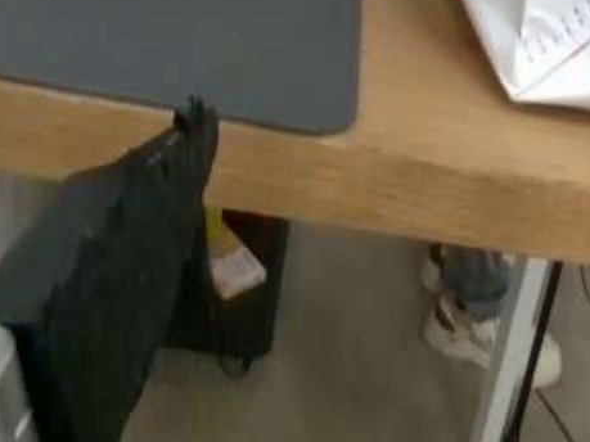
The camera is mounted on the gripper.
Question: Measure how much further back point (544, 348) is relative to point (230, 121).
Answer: 1.03 metres

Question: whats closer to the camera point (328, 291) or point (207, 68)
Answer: Point (207, 68)

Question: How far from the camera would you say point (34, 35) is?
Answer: 0.21 metres

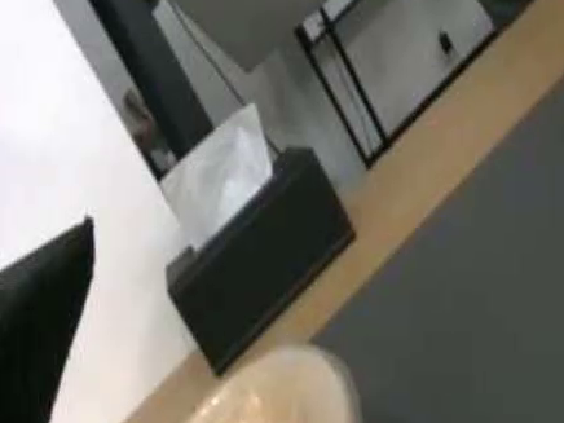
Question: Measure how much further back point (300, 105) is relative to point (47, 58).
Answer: 2.22 metres

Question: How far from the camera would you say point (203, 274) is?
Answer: 0.67 metres

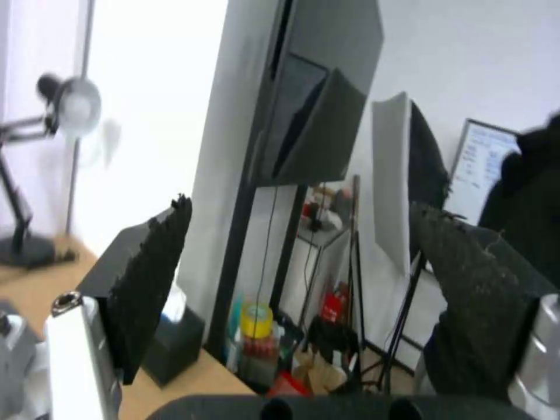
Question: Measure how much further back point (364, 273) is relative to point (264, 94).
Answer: 1.91 metres

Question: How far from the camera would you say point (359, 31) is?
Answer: 0.99 metres

